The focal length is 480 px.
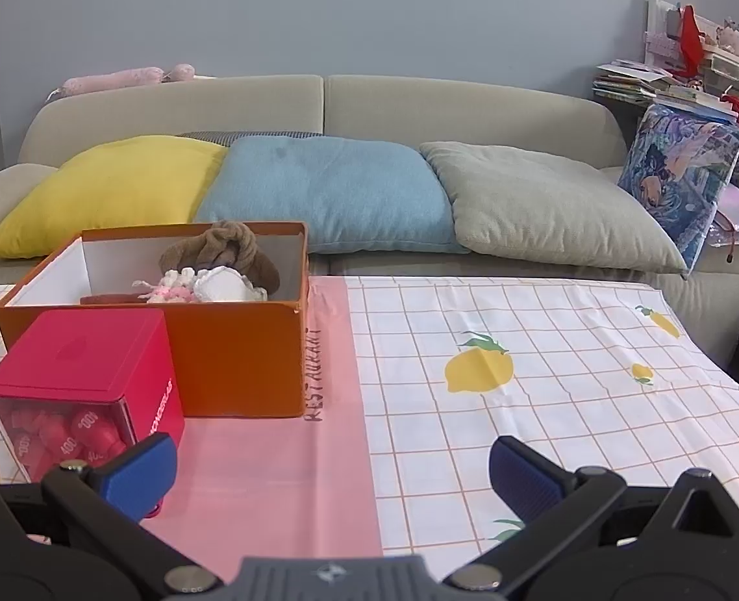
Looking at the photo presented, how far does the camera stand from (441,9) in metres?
1.335

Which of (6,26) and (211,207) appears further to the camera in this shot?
(6,26)

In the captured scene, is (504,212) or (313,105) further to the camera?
(313,105)

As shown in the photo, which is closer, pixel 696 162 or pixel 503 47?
pixel 696 162

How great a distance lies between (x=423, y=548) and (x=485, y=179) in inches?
24.84

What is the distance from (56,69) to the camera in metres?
1.274

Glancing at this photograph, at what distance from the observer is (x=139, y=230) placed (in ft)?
1.746

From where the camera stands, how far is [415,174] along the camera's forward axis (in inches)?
32.07

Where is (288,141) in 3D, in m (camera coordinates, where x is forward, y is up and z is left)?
(0.916, 0.313, 0.157)

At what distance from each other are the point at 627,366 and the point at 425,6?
1.293 meters

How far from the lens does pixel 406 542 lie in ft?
1.023

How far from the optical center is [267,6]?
4.219 ft

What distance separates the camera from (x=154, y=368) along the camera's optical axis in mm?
323

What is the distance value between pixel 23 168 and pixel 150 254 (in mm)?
965

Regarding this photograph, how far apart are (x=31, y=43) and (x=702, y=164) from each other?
197.0 cm

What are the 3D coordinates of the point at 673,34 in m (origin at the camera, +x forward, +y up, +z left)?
(1.304, 0.961, -1.108)

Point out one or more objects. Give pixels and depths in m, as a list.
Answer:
- lemon-print tablecloth [537,340]: 0.560 m
- pink strip [271,470]: 0.365 m

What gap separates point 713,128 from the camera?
75.5 cm
